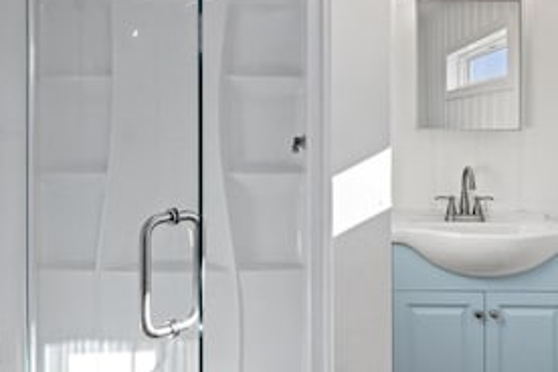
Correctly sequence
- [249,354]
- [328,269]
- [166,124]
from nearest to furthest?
[166,124], [328,269], [249,354]

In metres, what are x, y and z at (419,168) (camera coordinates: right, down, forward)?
(0.62, -0.08, 3.06)

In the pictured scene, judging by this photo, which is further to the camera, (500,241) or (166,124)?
(500,241)

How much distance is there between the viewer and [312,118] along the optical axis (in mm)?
1858

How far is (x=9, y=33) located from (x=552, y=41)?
7.31 feet

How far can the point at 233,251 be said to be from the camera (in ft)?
7.66

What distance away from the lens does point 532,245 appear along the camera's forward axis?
2.50 metres

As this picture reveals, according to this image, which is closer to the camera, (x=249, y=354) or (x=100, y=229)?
(x=100, y=229)

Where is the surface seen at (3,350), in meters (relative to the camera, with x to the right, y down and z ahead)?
(-0.87, 0.52, 2.29)

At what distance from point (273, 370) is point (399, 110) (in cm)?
136

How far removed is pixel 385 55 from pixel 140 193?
27.6 inches

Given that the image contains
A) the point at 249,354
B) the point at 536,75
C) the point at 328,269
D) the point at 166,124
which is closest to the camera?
the point at 166,124

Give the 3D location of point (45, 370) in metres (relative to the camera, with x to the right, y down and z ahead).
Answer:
(-0.54, 0.43, 1.68)

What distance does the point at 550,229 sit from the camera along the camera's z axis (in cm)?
263

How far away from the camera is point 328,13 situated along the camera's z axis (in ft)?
5.72

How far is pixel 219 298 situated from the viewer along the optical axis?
84.5 inches

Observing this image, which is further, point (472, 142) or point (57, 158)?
point (472, 142)

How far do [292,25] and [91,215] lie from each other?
1057 mm

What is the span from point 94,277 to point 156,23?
581mm

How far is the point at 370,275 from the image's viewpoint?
179cm

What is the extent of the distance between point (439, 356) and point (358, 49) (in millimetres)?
1345

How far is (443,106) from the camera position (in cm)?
301

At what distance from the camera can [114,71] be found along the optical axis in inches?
58.9
